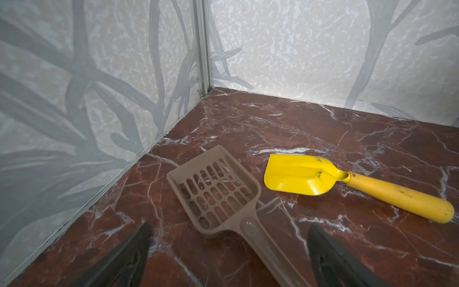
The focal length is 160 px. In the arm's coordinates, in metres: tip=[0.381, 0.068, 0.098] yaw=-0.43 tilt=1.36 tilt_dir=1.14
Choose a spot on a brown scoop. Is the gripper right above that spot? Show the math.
Brown scoop: pixel (213, 193)
Spot straight below the gripper: (228, 281)
Error right in the image ~ -0.019 m
Error up in the image ~ 0.087 m
Image right, in the arm's axes = (cos(yaw), sin(yaw)) = (cos(-0.43), sin(-0.43)) = (0.909, -0.417)
Image up, in the arm's axes = (-sin(yaw), cos(yaw)) = (0.417, 0.909)
Move = error right * image right + error up * image up = -0.019 * (0.909, -0.417) + 0.087 * (0.417, 0.909) = (0.019, 0.087) m
Goal = tip + move = (0.381, 0.068) + (0.019, 0.087) = (0.400, 0.155) m
Length of the move = sqrt(0.019**2 + 0.087**2) = 0.089 m
Lined up (within 0.02 m)? 0.089 >= 0.02, so no
